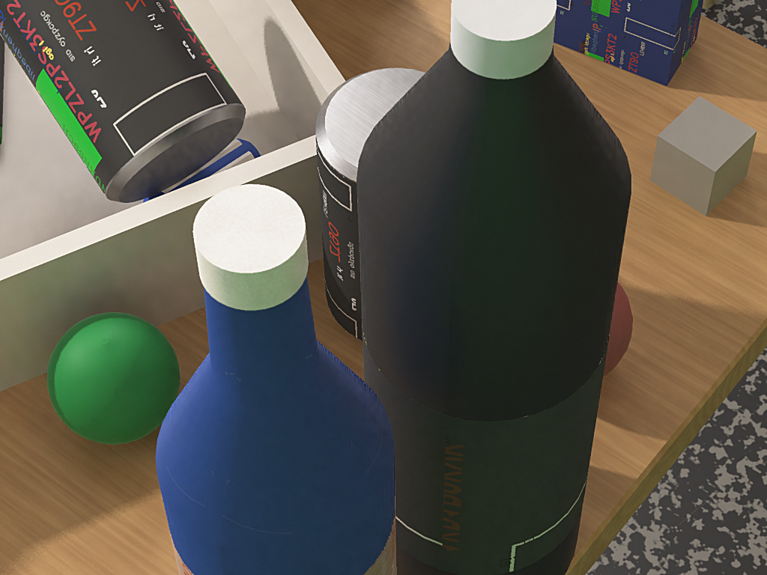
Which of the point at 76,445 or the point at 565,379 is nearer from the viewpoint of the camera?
the point at 565,379

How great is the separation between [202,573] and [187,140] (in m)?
0.262

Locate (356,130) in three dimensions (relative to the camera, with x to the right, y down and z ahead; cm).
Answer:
(-1.1, -6.4, 74.3)

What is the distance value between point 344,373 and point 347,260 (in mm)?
224

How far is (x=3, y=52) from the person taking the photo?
0.923 metres

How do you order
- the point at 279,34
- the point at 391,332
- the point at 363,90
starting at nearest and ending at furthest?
the point at 391,332
the point at 363,90
the point at 279,34

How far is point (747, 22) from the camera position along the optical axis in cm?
211.7

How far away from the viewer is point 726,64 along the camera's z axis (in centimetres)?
92.6

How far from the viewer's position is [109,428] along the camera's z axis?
2.512 ft

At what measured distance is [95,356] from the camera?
759 mm

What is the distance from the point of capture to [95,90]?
79.1 centimetres

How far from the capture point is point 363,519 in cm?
56.7

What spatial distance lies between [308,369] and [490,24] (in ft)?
0.367

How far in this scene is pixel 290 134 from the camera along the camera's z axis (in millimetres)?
899

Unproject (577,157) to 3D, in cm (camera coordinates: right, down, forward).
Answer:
(5.9, -3.9, 55.3)

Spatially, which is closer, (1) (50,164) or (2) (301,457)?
(2) (301,457)

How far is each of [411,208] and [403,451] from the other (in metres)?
0.131
